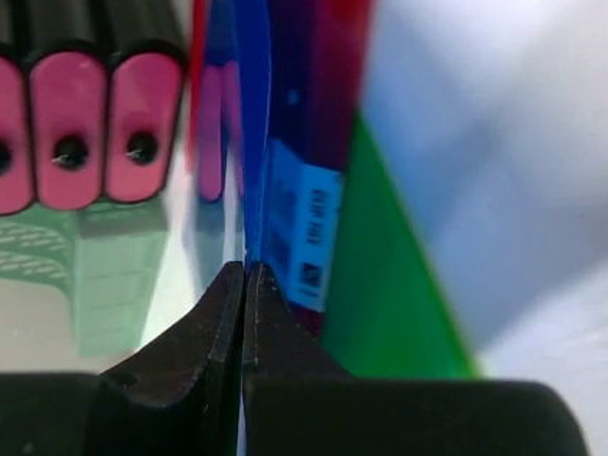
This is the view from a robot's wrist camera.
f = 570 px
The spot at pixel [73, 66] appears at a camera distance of 39.3 centimetres.
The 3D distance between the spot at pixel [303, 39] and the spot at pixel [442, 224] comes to 10.1 centimetres.
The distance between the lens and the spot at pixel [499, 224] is 17.2 centimetres.
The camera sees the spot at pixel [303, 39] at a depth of 23.6 centimetres.
